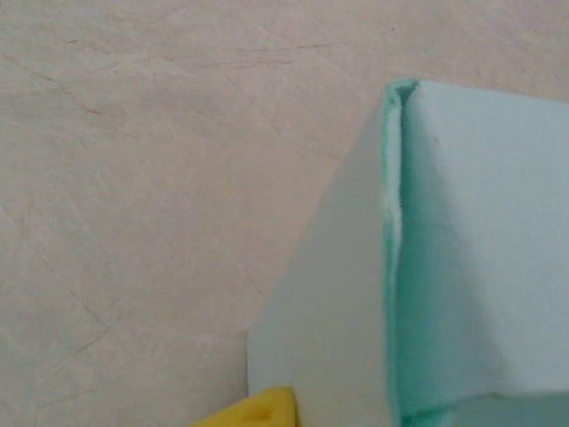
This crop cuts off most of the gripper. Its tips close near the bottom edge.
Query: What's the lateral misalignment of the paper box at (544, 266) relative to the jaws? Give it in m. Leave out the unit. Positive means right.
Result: +0.027
